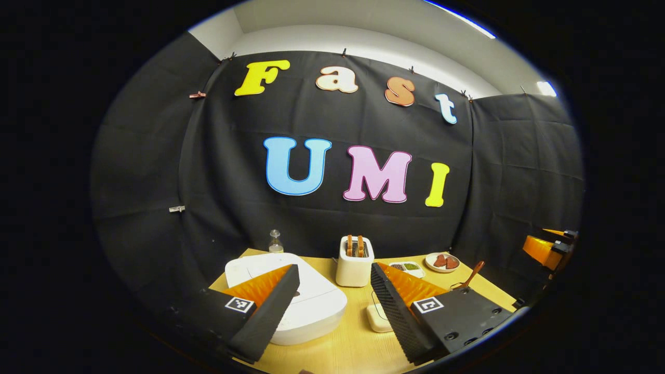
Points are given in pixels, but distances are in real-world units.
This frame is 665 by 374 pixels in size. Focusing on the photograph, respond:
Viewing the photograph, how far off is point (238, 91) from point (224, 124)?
0.817 ft

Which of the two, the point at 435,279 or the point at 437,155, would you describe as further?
the point at 437,155

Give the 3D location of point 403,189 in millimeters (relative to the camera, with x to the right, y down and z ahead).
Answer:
(377, -4, 831)

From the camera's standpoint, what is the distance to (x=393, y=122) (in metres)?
0.80

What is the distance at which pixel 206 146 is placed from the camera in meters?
0.68

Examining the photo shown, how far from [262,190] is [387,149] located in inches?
26.71

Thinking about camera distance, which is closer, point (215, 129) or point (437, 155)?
point (215, 129)

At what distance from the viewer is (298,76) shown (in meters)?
0.72

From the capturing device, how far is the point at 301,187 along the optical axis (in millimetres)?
783

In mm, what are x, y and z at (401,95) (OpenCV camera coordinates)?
(403, -633, 775)

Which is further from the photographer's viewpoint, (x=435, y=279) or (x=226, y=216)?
(x=226, y=216)

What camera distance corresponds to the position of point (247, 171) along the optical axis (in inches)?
29.59

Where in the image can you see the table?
(343, 348)

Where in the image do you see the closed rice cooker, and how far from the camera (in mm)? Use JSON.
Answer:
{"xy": [306, 298], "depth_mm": 276}

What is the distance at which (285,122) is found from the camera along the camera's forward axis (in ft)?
2.46

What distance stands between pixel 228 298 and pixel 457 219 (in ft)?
4.04

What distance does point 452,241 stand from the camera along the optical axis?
0.89 meters

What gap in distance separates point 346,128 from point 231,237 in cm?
90.2

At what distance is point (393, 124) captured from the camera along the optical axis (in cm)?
79.6
